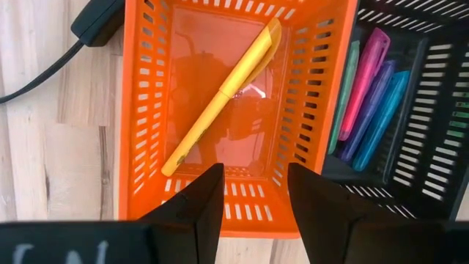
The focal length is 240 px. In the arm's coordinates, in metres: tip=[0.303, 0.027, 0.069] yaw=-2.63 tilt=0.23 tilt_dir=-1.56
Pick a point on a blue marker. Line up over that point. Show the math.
Blue marker: pixel (381, 116)
Where the gripper would land: (238, 143)
Gap right in the picture ≈ 0.116 m
Gap up in the picture ≈ 0.020 m
Picture right, in the arm's axes = (cos(yaw), sin(yaw)) = (cos(-2.63), sin(-2.63)) = (-0.872, -0.490)
Picture up, in the arm's axes = (-sin(yaw), cos(yaw)) = (0.490, -0.872)
Move = gap right × picture right + gap up × picture up = 0.116 × (-0.872, -0.490) + 0.020 × (0.490, -0.872) = (-0.091, -0.074) m
Target = tip + move = (0.303, 0.027) + (-0.091, -0.074) = (0.212, -0.047) m
Distance to move = √((-0.091)² + (-0.074)²) = 0.117 m
Lined up before moving (within 0.02 m)? 0.117 ≥ 0.02, so no
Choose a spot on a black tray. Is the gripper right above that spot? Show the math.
Black tray: pixel (410, 103)
Where the gripper would land: (238, 143)
Gap right in the picture ≈ 0.146 m
Gap up in the picture ≈ 0.031 m
Picture right, in the arm's axes = (cos(yaw), sin(yaw)) = (cos(-2.63), sin(-2.63)) = (-0.872, -0.490)
Picture up, in the arm's axes = (-sin(yaw), cos(yaw)) = (0.490, -0.872)
Move = gap right × picture right + gap up × picture up = 0.146 × (-0.872, -0.490) + 0.031 × (0.490, -0.872) = (-0.112, -0.099) m
Target = tip + move = (0.303, 0.027) + (-0.112, -0.099) = (0.191, -0.072) m
Distance to move = √((-0.112)² + (-0.099)²) = 0.149 m
Lined up (within 0.02 m)? 0.149 ≥ 0.02, so no
